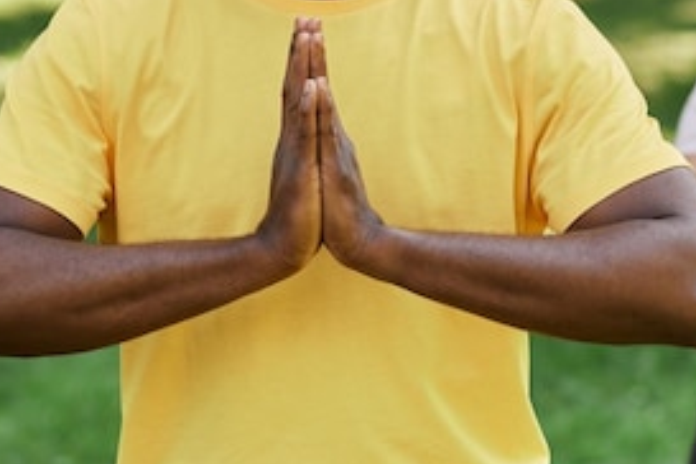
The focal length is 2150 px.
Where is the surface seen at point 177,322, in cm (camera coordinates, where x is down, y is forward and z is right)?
(10, 240, -19)

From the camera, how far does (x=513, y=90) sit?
2.51 meters

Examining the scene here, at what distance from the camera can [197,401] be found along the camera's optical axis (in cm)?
256

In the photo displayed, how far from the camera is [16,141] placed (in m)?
2.50

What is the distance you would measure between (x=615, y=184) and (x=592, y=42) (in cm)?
18

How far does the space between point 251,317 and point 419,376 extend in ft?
0.68

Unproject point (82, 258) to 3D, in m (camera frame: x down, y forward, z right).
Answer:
(0.03, 2.39, -0.29)

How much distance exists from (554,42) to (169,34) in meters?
0.45

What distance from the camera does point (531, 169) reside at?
255 centimetres

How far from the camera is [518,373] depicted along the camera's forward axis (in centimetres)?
262

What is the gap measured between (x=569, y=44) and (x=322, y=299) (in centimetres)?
42

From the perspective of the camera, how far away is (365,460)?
252 cm

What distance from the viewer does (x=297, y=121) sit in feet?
7.63

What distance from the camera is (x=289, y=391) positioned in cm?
251

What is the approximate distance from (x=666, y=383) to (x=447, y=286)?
671 cm

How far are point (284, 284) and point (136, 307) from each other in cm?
20

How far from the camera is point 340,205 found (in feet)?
7.63

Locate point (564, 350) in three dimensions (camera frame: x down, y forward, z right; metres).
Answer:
(0.52, 9.45, 0.95)
